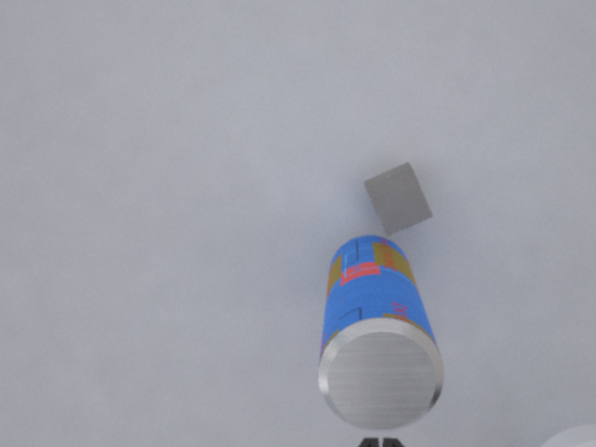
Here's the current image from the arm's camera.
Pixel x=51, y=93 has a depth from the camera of 33.7 cm.
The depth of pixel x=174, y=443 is 39.4 cm.
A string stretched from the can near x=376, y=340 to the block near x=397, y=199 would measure 12.2 cm.
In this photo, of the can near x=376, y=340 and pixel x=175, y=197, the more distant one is pixel x=175, y=197.
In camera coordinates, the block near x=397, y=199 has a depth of 31.4 cm.
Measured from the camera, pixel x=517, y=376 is 35.6 cm away.
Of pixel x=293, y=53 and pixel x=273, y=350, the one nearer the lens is pixel x=293, y=53.
